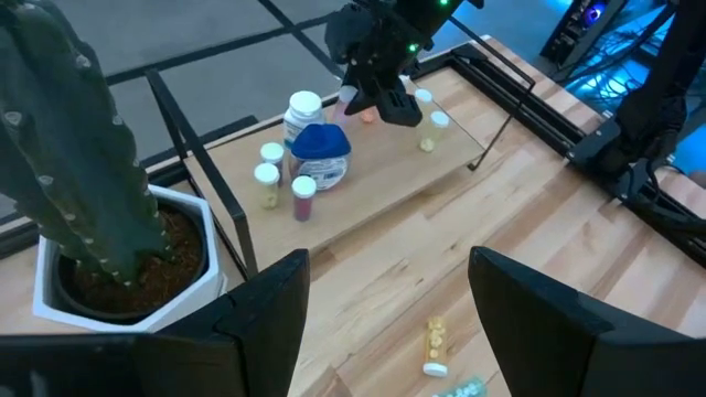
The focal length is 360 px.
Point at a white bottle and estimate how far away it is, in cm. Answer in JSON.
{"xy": [305, 111], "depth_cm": 43.4}
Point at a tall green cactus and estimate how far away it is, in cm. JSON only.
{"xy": [72, 172], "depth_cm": 16.6}
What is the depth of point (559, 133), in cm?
68.0
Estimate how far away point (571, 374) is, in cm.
6.2
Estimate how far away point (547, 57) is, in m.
2.450
